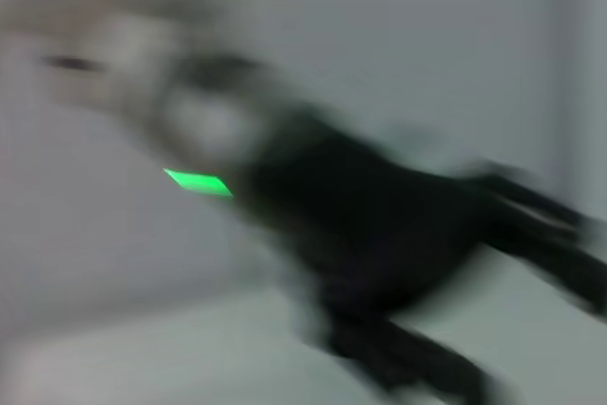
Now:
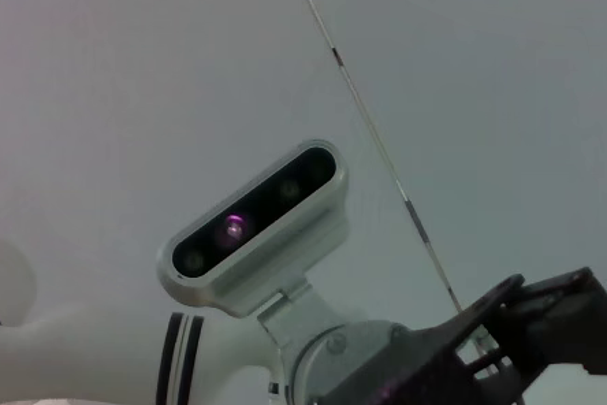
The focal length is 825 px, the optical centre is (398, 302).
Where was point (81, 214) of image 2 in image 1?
out of view
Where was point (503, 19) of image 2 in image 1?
out of view
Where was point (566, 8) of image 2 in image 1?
out of view
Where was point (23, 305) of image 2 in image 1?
out of view
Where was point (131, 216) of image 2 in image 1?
out of view
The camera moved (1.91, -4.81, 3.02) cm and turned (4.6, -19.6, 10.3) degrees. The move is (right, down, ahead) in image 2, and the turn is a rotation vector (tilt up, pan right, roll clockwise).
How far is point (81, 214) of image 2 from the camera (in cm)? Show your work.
Same point in image 1: out of view, so can't triangulate
Depth ~ 71.8 cm
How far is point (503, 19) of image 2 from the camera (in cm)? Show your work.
Same point in image 1: out of view, so can't triangulate
Depth ~ 70.9 cm
